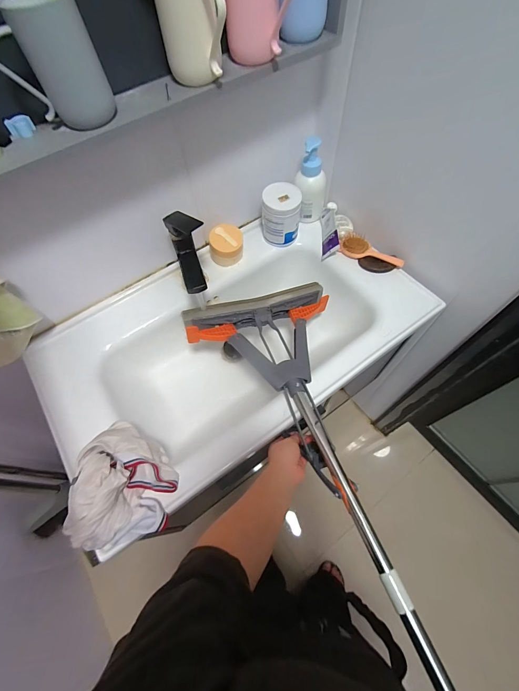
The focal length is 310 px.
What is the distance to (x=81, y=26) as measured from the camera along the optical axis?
340mm

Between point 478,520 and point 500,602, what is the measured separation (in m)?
0.251

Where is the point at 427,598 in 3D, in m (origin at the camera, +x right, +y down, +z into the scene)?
(0.635, 0.959, 1.190)

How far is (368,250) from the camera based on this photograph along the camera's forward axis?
0.742 m

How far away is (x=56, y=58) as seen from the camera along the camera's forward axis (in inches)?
13.45

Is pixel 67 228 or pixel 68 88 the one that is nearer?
pixel 68 88

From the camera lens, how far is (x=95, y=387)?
2.082 feet

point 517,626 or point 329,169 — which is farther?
point 517,626

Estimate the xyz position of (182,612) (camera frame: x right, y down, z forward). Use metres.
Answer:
(-0.066, 0.229, 0.265)

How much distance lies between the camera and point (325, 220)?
31.54 inches

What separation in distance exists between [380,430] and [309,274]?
2.859 ft

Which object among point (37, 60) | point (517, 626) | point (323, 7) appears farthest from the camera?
point (517, 626)

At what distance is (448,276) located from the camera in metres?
0.679

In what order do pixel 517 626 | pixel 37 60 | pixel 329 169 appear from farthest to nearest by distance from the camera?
pixel 517 626 → pixel 329 169 → pixel 37 60

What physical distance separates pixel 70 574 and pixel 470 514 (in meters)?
1.540

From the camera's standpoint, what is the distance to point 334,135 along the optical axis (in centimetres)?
70.2

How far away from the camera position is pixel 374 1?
500mm

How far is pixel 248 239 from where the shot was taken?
78.5 centimetres

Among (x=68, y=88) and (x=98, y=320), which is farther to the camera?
(x=98, y=320)

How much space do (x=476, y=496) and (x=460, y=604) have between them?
37.9 cm

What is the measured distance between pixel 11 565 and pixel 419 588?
145.1cm

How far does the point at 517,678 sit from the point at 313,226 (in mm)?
1550

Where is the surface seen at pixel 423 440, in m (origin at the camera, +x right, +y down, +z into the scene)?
(0.693, 0.402, 1.323)
